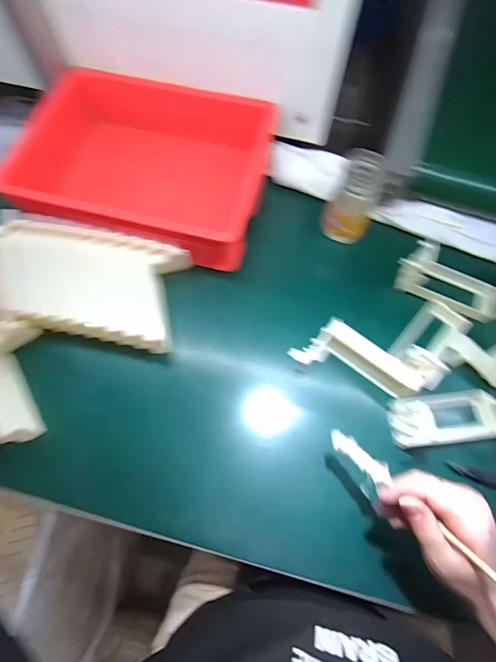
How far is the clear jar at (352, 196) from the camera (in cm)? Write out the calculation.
Endpoints: (373, 151), (336, 242)
Physical size ≈ 14.1 cm
Apparent size = √((373 - 336)² + (242 - 151)²) = 98 px
Focal length ≈ 350 px
Distance = focal length × physical size / apparent size = 350 × 14.1 / 98 = 50.4 cm
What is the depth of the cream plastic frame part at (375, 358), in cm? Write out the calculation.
Endpoints: (288, 351), (449, 370)
Physical size ≈ 20.3 cm
Apparent size = √((449 - 288)² + (370 - 351)²) = 162 px
Distance = focal length × physical size / apparent size = 350 × 20.3 / 162 = 43.9 cm
